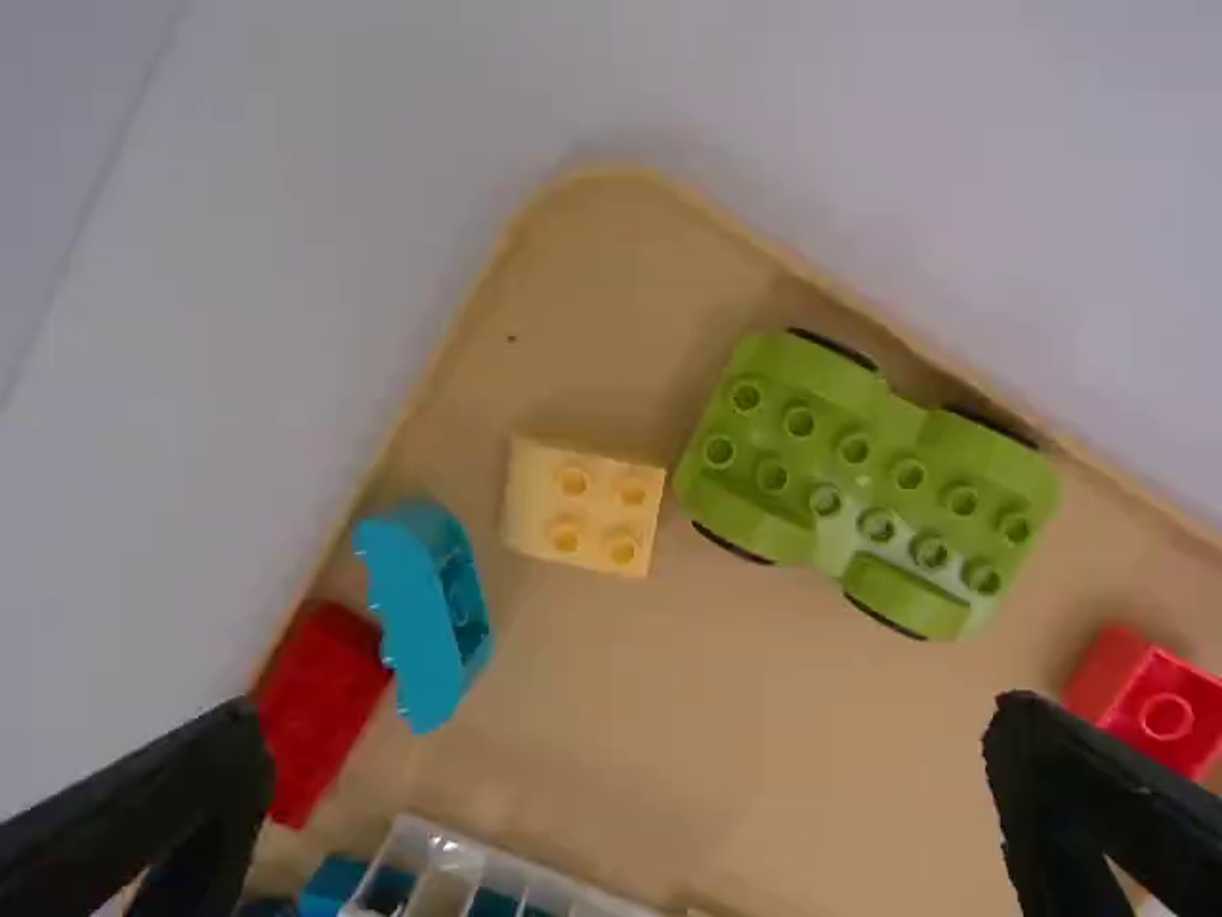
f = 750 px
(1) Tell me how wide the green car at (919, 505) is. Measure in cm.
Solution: About 5.3 cm, judging by the image.
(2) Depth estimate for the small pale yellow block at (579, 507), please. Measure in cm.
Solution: The camera is 21.9 cm from the small pale yellow block at (579, 507).
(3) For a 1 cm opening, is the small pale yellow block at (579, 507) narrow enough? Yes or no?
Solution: no
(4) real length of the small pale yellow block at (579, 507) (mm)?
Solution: 47 mm.
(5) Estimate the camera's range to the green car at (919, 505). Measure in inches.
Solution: The depth is 8.1 in.
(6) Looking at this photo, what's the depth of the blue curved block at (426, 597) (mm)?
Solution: Somewhere near 215 mm.
